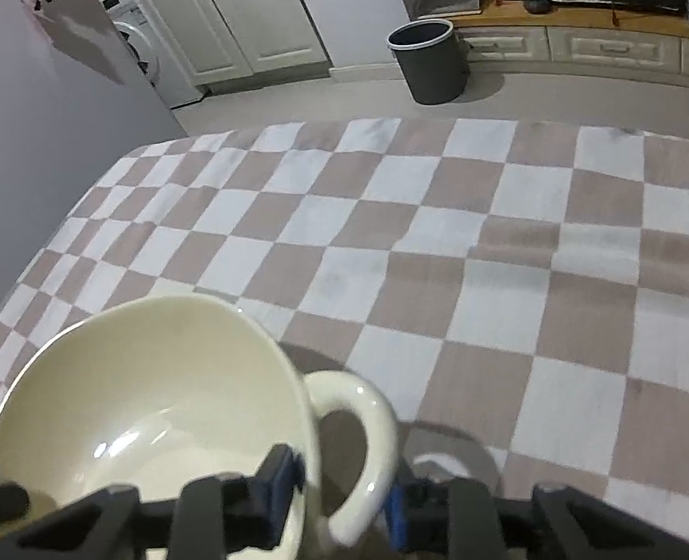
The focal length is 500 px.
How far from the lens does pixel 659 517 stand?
0.13 m

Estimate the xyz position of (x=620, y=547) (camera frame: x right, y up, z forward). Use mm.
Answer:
(46, -42, 64)

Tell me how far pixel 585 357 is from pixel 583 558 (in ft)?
0.44

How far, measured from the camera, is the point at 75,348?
0.20 meters

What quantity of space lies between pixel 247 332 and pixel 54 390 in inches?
4.11

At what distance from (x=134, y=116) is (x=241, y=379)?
3.103 ft

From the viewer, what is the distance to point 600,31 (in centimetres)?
138.7

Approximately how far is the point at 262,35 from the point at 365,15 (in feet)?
1.80

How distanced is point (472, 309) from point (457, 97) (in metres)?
1.68

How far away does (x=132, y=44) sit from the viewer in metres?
2.33

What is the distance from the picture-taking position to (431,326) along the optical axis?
0.21 metres

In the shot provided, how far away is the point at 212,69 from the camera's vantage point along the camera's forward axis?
2.38m

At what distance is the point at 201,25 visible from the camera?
214.5cm

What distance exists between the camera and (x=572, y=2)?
141.9 centimetres

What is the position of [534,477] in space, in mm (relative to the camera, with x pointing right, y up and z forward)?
(67, -68, 157)

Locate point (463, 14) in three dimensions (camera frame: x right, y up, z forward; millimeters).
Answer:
(433, 989, 1625)

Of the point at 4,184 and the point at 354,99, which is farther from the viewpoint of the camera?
the point at 354,99

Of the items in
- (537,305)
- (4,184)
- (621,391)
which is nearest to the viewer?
(621,391)

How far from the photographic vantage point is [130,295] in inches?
12.25

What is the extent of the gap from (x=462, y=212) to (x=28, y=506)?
0.25 meters

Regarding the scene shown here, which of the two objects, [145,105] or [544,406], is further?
[145,105]

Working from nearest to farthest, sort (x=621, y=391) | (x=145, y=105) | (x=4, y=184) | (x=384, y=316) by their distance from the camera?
1. (x=621, y=391)
2. (x=384, y=316)
3. (x=4, y=184)
4. (x=145, y=105)
